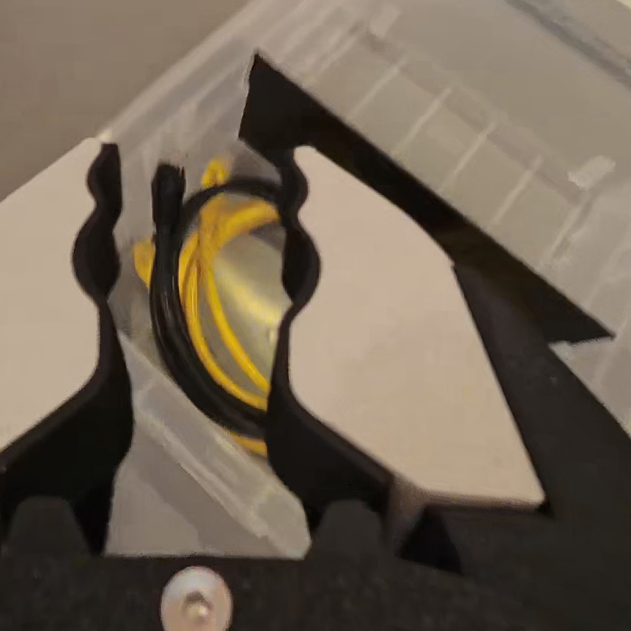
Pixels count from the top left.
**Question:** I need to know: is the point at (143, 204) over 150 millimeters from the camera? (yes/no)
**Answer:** Yes

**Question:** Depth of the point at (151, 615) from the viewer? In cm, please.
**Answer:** Roughly 5.3 centimeters

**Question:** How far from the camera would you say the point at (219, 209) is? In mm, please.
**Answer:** Roughly 300 millimeters

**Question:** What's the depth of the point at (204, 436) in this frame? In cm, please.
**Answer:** Roughly 24.0 centimeters

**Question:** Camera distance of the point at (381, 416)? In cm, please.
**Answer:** Roughly 7.6 centimeters

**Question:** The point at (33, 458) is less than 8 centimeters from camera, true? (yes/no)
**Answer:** Yes

